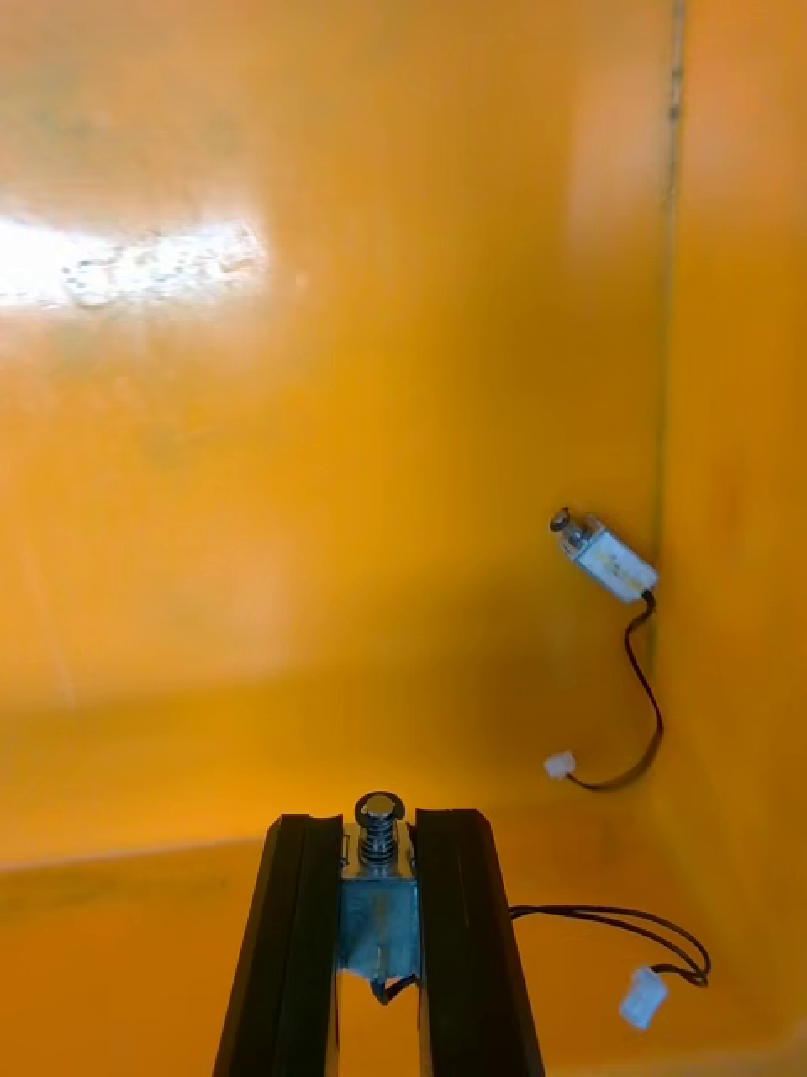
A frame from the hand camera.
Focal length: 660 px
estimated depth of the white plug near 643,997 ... 0.142 m
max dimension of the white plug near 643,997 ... 0.013 m
